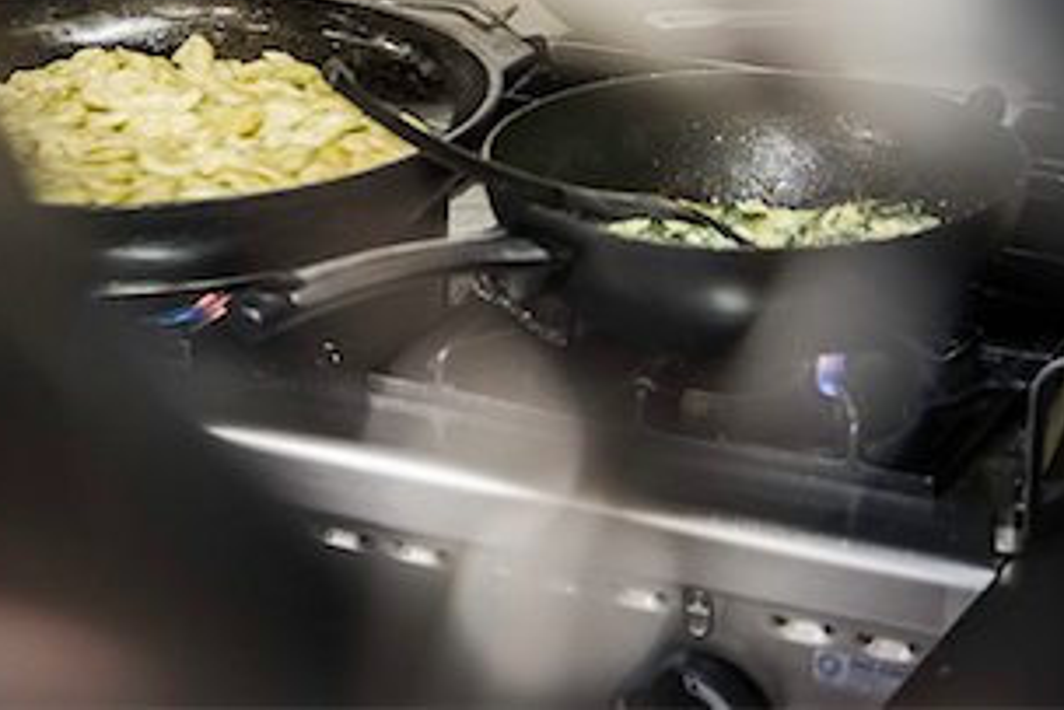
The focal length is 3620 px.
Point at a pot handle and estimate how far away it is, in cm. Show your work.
Position in the image: (372, 278)
Edges: (229, 313), (547, 250)
Apparent size = √((547 − 229)² + (313 − 250)²) = 324 px
Physical size ≈ 16.4 cm
Depth = focal length × physical size ÷ apparent size = 3620 × 16.4 ÷ 324 = 183.2 cm
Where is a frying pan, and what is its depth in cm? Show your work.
Position in the image: (726, 162)
Edges: (243, 295), (1020, 183)
Apparent size = √((1020 − 243)² + (295 − 183)²) = 785 px
Physical size ≈ 43.6 cm
Depth = focal length × physical size ÷ apparent size = 3620 × 43.6 ÷ 785 = 201.1 cm
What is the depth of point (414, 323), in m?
1.993
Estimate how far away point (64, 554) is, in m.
1.404
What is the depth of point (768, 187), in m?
2.090
